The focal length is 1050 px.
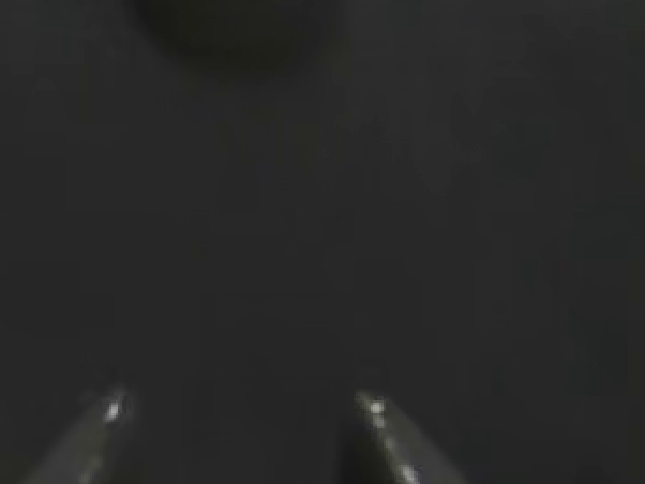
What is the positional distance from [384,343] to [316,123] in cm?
10.4

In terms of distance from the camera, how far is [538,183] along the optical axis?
435 millimetres

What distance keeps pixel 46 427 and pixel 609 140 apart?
26.4 cm

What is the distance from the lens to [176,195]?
396mm

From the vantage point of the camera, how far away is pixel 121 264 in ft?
1.222

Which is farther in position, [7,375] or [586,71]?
[586,71]

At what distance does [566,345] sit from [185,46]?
0.630 feet

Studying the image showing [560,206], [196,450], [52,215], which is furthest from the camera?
[560,206]

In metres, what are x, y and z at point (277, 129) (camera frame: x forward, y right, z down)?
(0.425, -0.018, -0.046)

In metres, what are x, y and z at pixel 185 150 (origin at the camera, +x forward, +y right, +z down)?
(0.409, -0.054, -0.036)

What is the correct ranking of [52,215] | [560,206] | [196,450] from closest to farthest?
[196,450] → [52,215] → [560,206]

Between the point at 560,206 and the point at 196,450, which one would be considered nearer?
the point at 196,450

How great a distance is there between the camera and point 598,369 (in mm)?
387

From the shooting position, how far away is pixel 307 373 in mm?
362

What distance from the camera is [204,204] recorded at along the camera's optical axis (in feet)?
1.298

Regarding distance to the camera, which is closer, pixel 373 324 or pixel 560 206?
pixel 373 324

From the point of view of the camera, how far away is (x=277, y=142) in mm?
421

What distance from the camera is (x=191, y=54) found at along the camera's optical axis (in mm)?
440

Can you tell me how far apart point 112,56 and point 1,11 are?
0.175ft

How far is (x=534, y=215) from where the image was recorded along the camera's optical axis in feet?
1.394

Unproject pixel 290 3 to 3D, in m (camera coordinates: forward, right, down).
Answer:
(0.429, -0.013, -0.098)

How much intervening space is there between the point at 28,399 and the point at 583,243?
0.717ft

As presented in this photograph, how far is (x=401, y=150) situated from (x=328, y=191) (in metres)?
0.040
